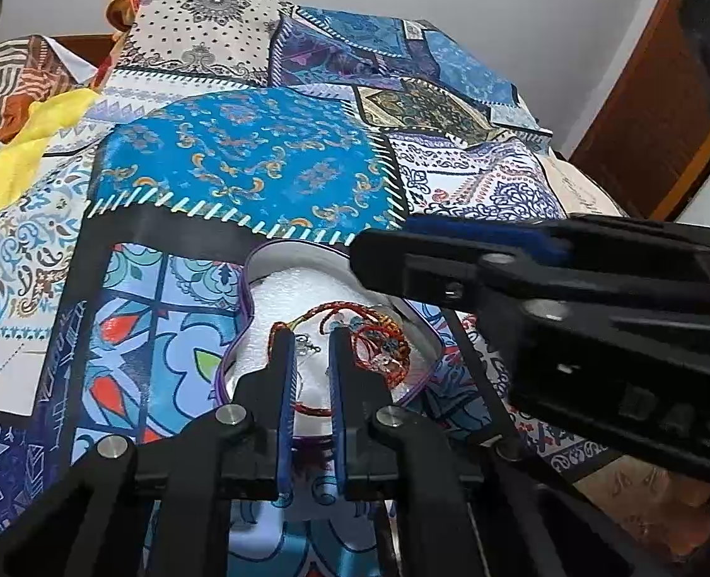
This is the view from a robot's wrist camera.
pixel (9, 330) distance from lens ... 6.1 in.
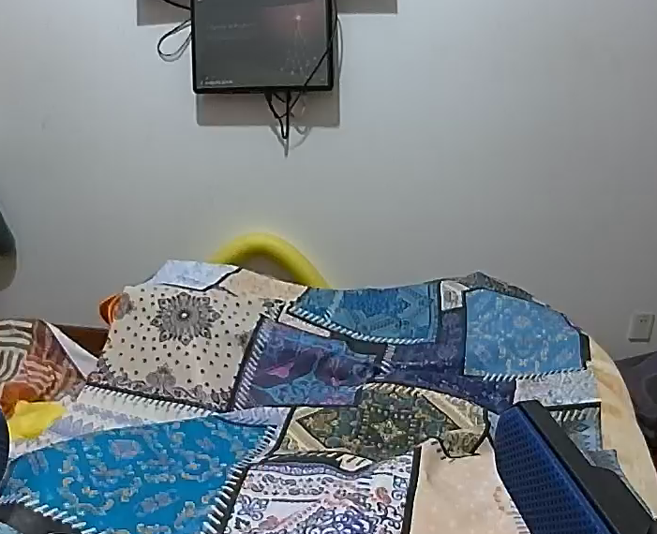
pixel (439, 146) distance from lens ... 63.7 in.
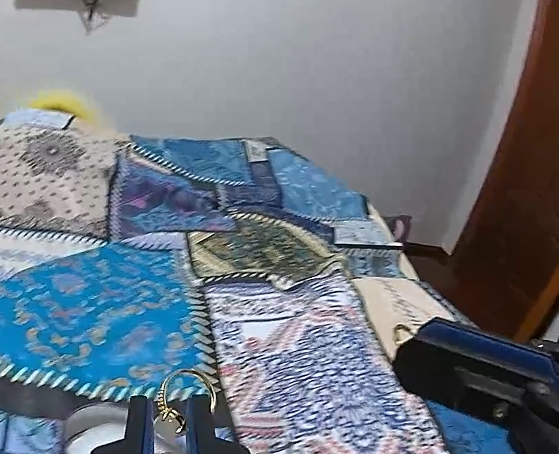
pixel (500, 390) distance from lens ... 4.1 in.
